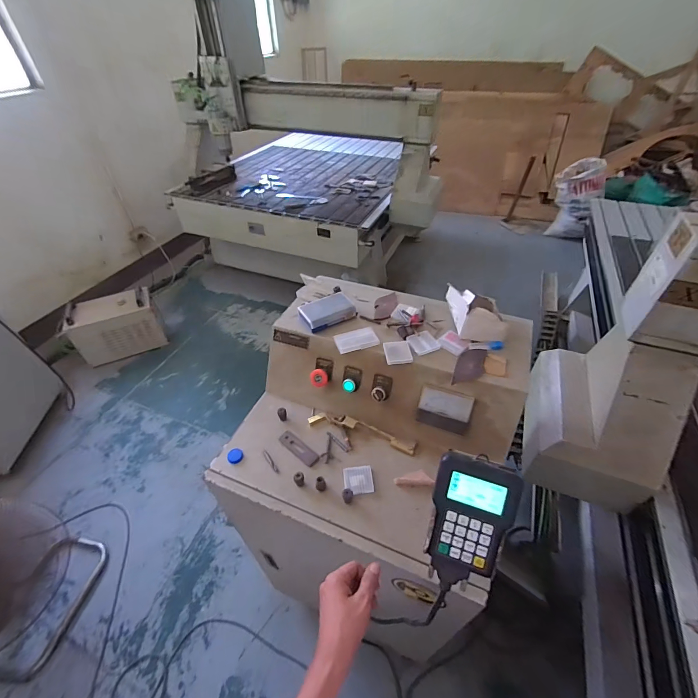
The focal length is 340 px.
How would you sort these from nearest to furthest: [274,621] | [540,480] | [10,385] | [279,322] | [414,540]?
[414,540] → [279,322] → [540,480] → [274,621] → [10,385]

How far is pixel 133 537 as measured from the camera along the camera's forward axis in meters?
1.476

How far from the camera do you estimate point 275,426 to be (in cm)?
76.0

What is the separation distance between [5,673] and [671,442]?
215.6 centimetres

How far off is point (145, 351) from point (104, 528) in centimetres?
112.0

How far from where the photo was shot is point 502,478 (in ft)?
1.519

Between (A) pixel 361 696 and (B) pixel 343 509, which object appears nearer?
(B) pixel 343 509

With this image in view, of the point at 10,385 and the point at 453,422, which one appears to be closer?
the point at 453,422

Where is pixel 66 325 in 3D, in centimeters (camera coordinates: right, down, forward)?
(-168.3, -13.9, 204.8)

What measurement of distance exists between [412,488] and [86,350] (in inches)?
91.00

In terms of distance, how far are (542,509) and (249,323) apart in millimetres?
2076

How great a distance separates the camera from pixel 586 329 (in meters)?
1.861

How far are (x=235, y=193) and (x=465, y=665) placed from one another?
2680 millimetres

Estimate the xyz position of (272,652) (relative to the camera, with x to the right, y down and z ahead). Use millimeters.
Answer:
(-266, 1062, 1204)

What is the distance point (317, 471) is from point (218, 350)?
73.33 inches

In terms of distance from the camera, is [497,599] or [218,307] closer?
[497,599]

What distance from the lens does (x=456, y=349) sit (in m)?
0.725

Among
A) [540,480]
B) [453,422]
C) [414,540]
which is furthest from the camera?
[540,480]

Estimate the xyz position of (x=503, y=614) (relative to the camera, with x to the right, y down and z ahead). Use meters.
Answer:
(0.521, 0.893, 1.158)

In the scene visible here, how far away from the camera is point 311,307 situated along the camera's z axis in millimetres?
780

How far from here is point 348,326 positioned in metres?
0.773

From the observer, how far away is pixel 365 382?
0.736 metres

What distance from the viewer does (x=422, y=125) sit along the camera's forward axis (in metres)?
1.965
